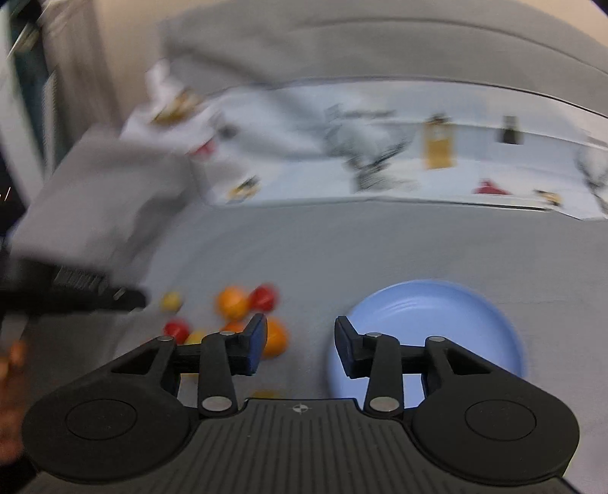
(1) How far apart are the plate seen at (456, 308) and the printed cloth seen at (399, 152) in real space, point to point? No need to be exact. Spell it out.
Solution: Thirty-six centimetres.
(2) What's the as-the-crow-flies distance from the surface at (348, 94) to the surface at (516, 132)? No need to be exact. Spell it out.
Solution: Thirty-seven centimetres.
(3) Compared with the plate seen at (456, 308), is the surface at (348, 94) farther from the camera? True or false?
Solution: True.
